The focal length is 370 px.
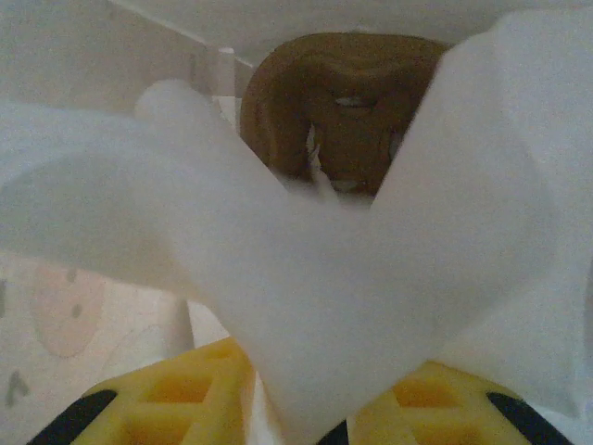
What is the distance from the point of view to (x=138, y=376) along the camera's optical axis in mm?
69

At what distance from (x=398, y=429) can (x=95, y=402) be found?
4.9cm

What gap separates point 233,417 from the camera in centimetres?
6.5

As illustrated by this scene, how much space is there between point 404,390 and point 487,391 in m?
0.014

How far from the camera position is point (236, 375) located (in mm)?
70

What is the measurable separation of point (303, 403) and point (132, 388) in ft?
0.100

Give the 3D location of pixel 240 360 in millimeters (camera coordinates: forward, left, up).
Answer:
(76, 11, -29)

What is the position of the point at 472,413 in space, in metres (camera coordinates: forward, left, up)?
(0.058, -0.028, -0.031)

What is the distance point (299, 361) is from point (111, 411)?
0.102ft

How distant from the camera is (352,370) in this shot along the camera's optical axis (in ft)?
0.208

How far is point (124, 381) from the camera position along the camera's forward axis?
6.7 cm

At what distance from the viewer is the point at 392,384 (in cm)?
6.8

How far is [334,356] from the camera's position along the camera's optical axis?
6.3 cm

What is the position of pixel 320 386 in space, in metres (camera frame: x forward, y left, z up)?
(0.062, -0.004, -0.028)

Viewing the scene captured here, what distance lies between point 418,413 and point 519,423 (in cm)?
1.5

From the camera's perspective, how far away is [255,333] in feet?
0.214

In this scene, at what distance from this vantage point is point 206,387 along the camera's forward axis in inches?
2.75
